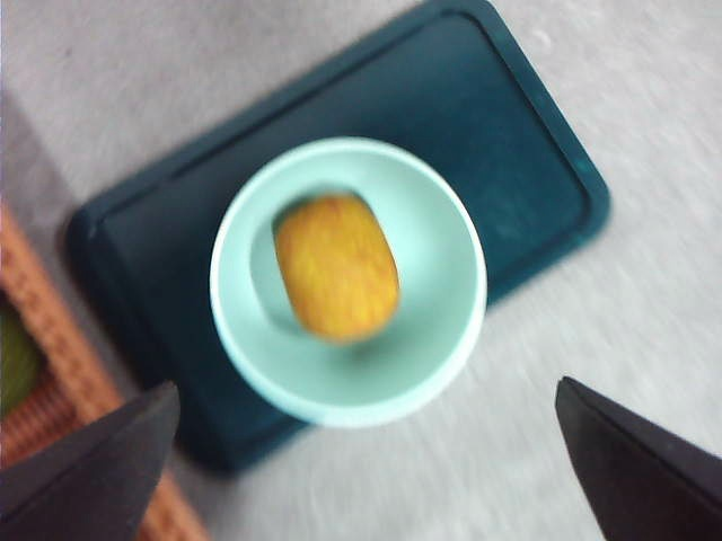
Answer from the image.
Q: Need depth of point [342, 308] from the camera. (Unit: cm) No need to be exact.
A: 24 centimetres.
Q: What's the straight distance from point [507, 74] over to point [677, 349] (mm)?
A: 184 millimetres.
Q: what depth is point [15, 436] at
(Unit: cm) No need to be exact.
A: 26 centimetres.
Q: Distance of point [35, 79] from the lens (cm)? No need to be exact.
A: 28 centimetres.
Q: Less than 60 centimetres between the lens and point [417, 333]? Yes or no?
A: Yes.
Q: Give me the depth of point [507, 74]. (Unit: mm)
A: 292 millimetres.
